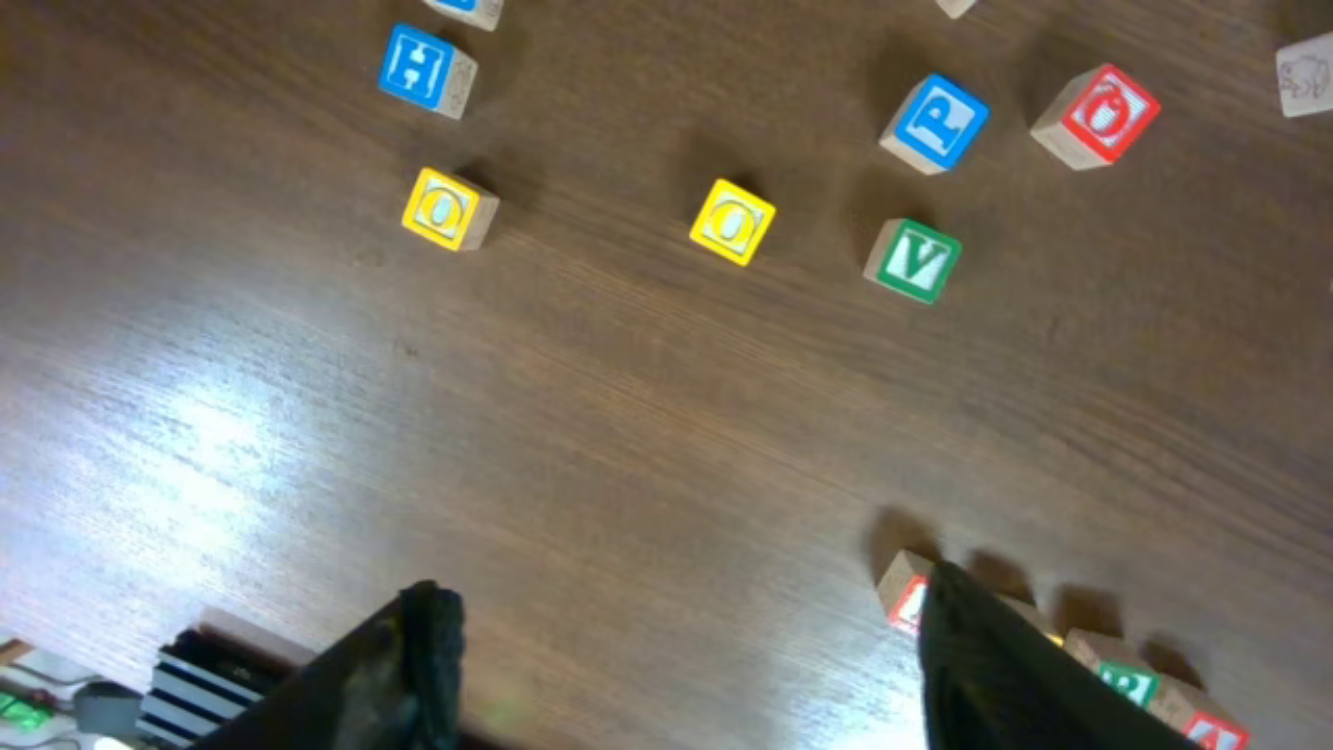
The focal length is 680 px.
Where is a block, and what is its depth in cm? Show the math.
Position in the image: (1104, 111)
Opposite edges: (1062, 90), (1129, 147)
Span in the image = √((1129 - 1062)² + (147 - 90)²) = 88 px
Physical span ≈ 3.8 cm
Distance from the camera = focal length · physical span / span in the image = 680 · 3.8 / 88 = 29.4 cm
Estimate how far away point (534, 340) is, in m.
0.361
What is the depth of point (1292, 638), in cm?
35.4
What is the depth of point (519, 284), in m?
0.356
